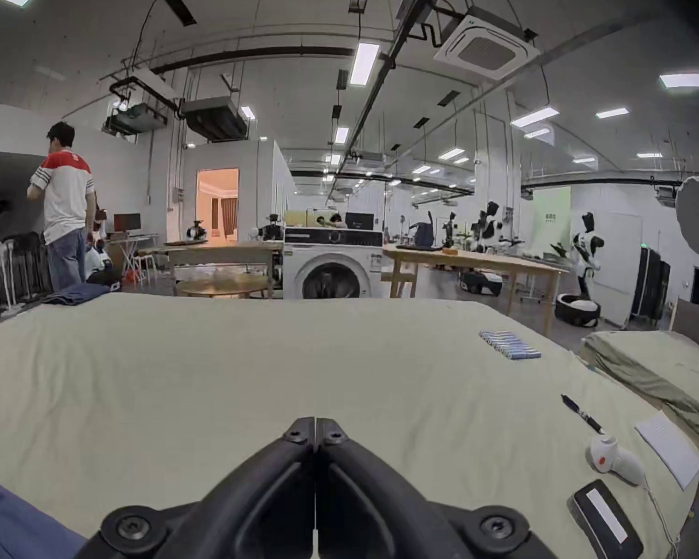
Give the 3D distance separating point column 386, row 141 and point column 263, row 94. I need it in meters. Straight line: 4.496 m.
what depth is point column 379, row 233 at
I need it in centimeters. Somewhere near 158.2 cm.
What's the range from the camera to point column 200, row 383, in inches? Its depth is about 15.9 in.
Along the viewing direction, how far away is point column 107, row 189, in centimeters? Somewhere near 360.4 cm.
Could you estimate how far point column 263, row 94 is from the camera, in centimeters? I'd say 654.1 cm.
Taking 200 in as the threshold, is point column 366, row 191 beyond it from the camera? Yes
